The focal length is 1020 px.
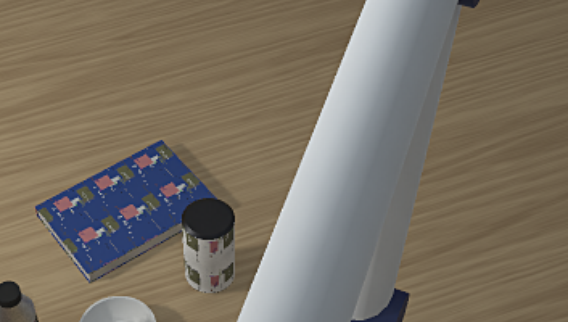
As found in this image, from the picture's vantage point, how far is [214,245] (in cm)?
124.3

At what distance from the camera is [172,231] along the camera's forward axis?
1376mm

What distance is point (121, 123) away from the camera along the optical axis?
1.522m

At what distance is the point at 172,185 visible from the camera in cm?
141.6

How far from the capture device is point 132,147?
149.0 cm
